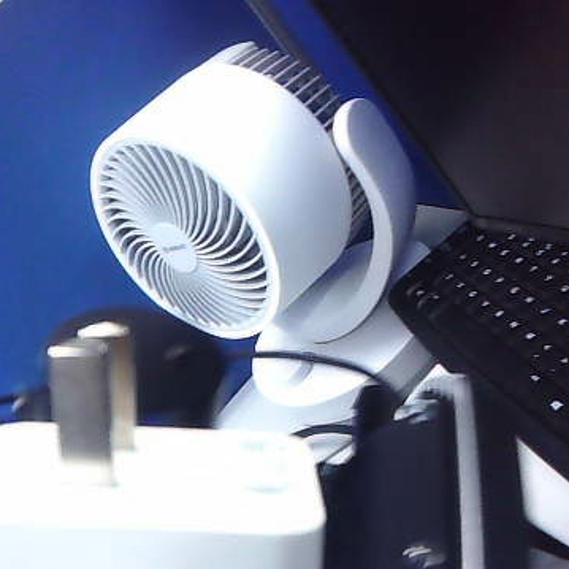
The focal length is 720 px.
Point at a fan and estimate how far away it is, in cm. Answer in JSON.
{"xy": [241, 189], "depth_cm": 47.7}
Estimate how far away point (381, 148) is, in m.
0.528
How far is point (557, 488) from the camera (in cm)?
43.5
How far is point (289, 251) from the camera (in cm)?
50.4
